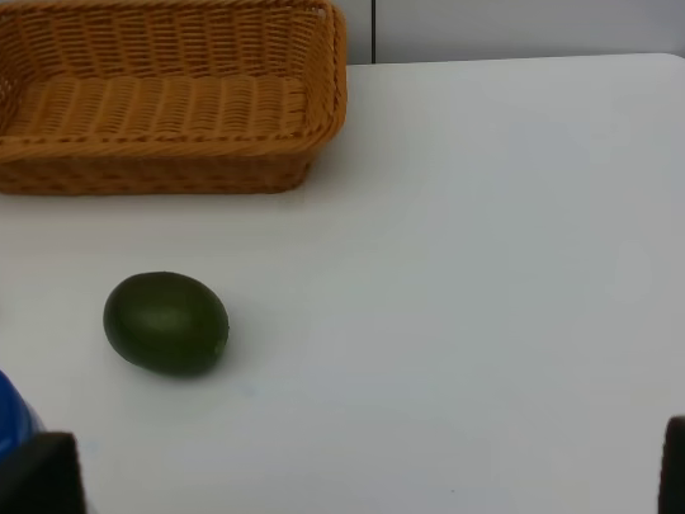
the spot at (442, 18) observed depth = 68.1 cm.
measured distance the spot at (641, 377) to the spot at (671, 149) = 22.3 cm.
nearest to cam (the spot at (641, 377)|the spot at (132, 253)) = The spot at (641, 377).
the spot at (402, 131) depth = 61.7 cm.
